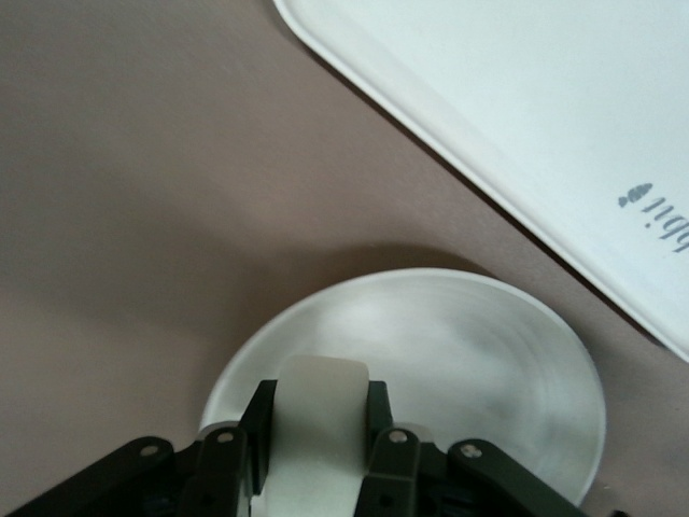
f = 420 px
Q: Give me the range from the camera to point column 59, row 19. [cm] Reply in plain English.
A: Somewhere near 16.4 cm.
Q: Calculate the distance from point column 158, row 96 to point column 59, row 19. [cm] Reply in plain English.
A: It's about 4.5 cm.
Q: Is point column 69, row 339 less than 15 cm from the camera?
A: nope
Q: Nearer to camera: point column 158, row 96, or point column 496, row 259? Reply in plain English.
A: Point column 158, row 96.
